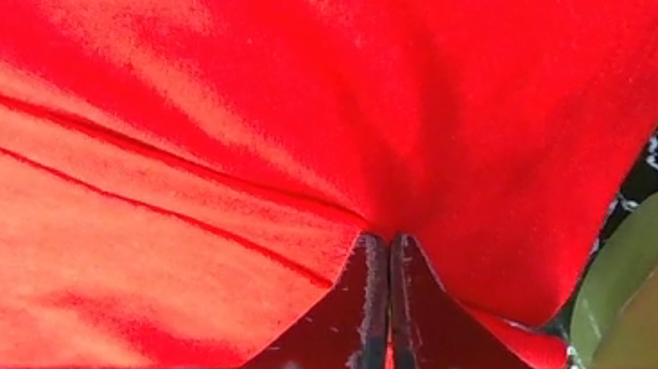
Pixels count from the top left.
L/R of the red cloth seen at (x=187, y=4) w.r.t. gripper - Left
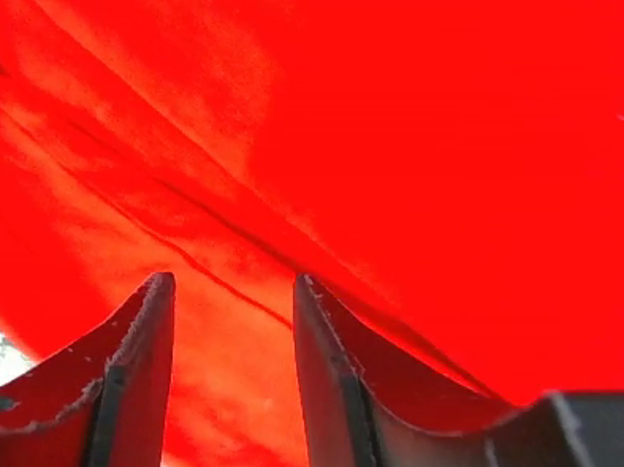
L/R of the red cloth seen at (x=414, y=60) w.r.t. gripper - Right
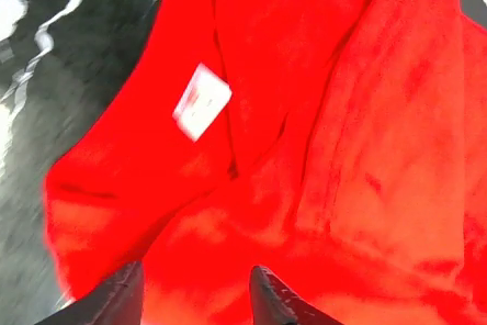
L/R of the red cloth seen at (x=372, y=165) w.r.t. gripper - Right
